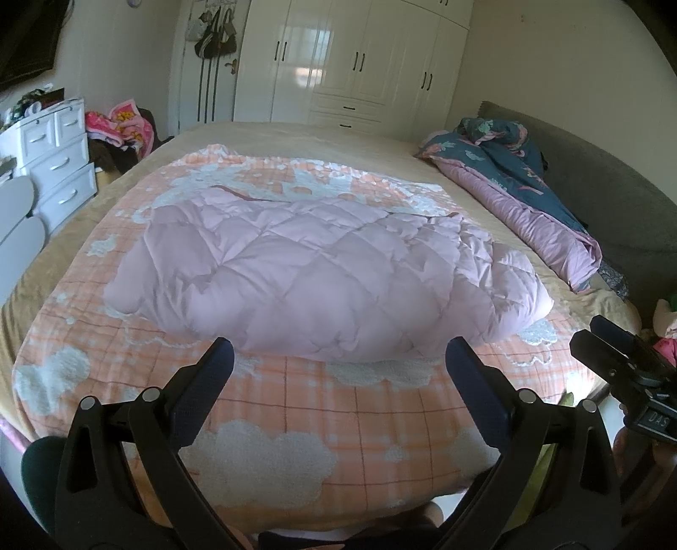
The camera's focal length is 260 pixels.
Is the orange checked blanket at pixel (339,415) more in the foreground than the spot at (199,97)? yes
